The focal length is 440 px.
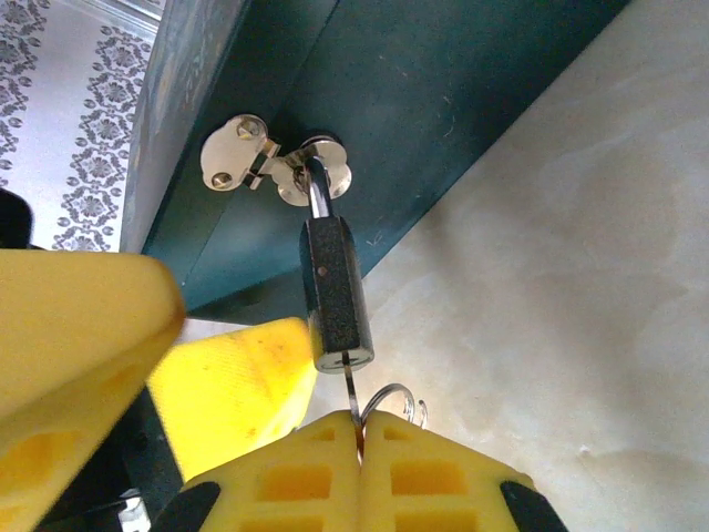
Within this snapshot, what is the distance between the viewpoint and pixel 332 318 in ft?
0.272

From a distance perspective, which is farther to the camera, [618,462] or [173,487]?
[173,487]

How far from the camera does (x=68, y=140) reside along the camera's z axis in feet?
2.017

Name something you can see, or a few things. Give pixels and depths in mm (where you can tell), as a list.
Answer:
- thin grey key [351, 388]
- small black padlock [334, 293]: 85 mm
- hasp [271, 166]: 101 mm
- wire key ring [393, 397]

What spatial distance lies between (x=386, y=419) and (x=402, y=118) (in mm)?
67

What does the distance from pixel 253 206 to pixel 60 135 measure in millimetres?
655

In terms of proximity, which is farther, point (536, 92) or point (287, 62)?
point (536, 92)

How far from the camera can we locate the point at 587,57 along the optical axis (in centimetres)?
10.2

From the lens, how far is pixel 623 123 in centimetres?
9.3

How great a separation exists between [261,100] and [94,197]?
656 millimetres

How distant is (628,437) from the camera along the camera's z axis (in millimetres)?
82

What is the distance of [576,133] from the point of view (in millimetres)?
101

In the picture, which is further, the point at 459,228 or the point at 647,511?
the point at 459,228

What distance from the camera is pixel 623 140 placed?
0.092m

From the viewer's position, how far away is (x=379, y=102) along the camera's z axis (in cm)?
9.6

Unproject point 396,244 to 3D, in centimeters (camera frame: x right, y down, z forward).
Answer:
(1.4, -0.9, 14.9)

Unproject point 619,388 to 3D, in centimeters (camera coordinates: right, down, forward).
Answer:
(5.2, 2.3, 8.4)

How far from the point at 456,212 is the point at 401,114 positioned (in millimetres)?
39
